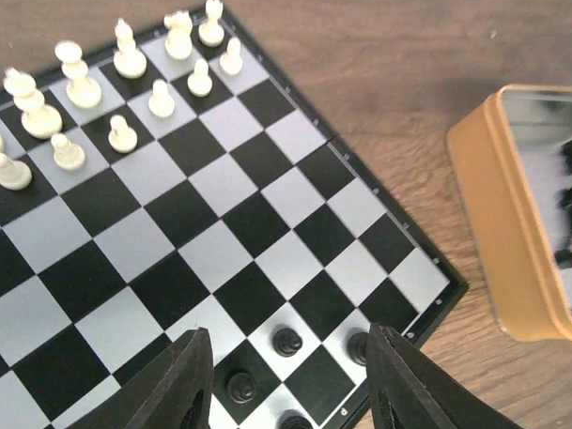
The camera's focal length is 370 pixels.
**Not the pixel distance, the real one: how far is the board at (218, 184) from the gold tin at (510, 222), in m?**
0.201

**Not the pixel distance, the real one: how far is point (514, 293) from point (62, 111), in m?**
0.317

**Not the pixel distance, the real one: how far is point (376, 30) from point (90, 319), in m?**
0.322

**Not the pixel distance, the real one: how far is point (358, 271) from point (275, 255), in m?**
0.055

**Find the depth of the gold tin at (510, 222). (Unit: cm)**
25.3

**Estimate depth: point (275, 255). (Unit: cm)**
22.5

